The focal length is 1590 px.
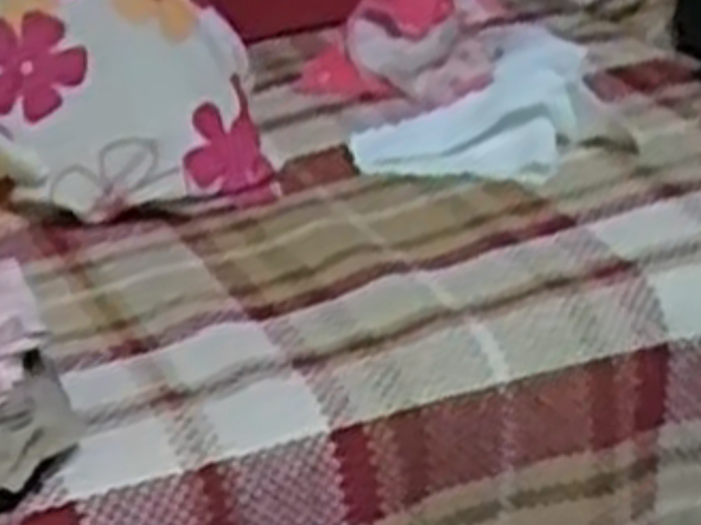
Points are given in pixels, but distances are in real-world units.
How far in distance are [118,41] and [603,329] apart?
0.406 meters

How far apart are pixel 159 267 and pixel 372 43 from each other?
353mm

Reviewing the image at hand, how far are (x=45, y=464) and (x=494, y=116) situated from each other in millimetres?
487

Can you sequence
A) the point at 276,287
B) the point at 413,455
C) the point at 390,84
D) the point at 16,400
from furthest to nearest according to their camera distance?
the point at 390,84
the point at 276,287
the point at 413,455
the point at 16,400

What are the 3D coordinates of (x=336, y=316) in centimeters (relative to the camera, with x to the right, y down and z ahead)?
(-0.9, 3.4, 100.3)

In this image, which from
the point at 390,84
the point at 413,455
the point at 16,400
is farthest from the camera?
the point at 390,84

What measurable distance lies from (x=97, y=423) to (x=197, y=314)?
0.463 ft

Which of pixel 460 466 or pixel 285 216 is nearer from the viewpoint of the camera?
pixel 460 466

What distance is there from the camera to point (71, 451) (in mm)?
852

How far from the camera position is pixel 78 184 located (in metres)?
1.119

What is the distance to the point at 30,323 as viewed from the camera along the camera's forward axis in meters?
0.849

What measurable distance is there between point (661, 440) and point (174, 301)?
0.321 metres

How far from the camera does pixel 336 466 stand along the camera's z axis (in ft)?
2.969

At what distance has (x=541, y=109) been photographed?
1.170 metres

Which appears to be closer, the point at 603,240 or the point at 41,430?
the point at 41,430

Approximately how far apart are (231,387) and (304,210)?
0.252 m

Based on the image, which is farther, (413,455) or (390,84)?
(390,84)

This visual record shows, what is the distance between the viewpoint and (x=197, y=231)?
1142mm

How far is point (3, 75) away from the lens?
109.7cm

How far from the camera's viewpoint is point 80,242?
1.091 metres

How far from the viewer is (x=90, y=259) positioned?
1.091m

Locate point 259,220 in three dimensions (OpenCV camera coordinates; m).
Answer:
(-0.066, -0.030, 1.146)

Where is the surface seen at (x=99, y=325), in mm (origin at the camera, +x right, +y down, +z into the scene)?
(-161, 41, 1012)
